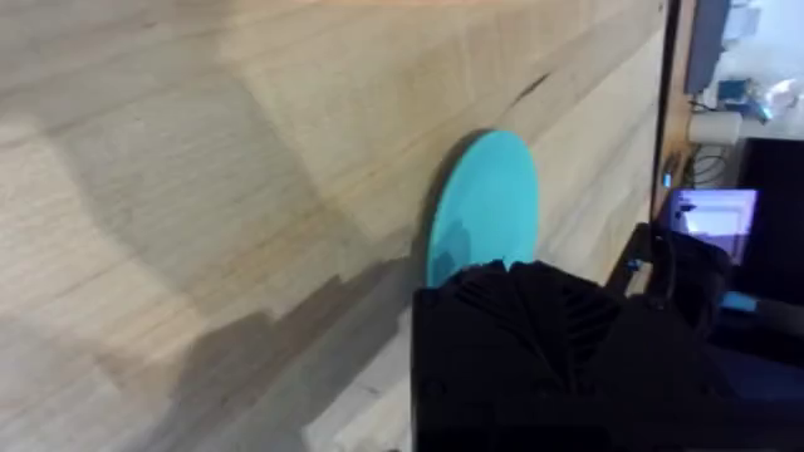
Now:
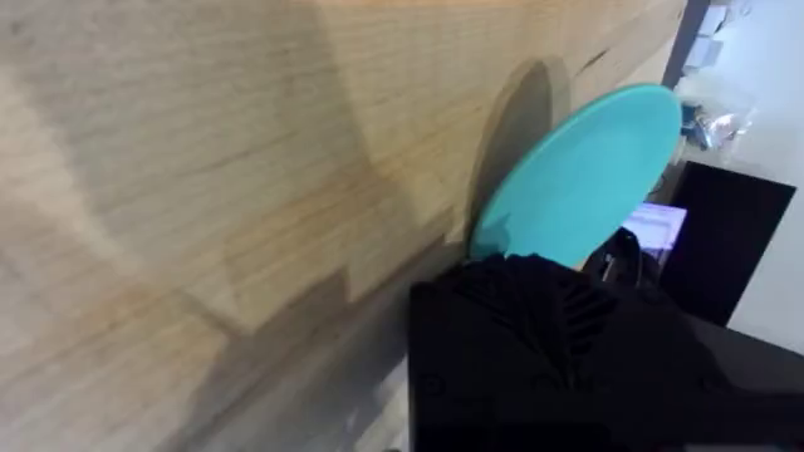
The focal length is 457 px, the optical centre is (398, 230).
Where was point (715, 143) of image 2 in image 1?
[775, 114]
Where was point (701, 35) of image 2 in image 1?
[735, 6]
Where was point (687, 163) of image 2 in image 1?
[748, 141]
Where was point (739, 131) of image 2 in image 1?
[800, 96]
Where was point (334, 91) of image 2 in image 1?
[177, 207]
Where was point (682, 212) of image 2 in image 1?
[752, 194]
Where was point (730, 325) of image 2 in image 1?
out of view
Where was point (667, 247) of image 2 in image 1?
[743, 233]
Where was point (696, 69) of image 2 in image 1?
[736, 41]
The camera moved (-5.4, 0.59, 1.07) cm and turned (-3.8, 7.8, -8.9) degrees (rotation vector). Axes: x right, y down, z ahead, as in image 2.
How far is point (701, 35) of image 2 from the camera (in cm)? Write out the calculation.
Match in image 1: (735, 6)
Lens distortion: small
Without the rotation = (735, 6) rotated by (3.8, -7.8, 8.9) degrees = (685, 37)
Parallax in x = 685 - 701 = -16 px
Pixels from centre = 685 - 398 = 287 px
Depth = (focal length × move right - pixels from centre × move ahead) / parallax = (457 × (-5.4) - 287 × 1.07) / (-16) = (-2467.8 - 307.09) / (-16) = -2774.89 / (-16) = 173.4 cm
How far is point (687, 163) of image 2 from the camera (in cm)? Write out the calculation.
Match in image 1: (748, 141)
Lens distortion: small
Without the rotation = (748, 141) rotated by (3.8, -7.8, 8.9) degrees = (672, 165)
Parallax in x = 672 - 687 = -15 px
Pixels from centre = 672 - 398 = 274 px
Depth = (focal length × move right - pixels from centre × move ahead) / parallax = (457 × (-5.4) - 274 × 1.07) / (-15) = (-2467.8 - 293.18) / (-15) = -2760.98 / (-15) = 184.1 cm
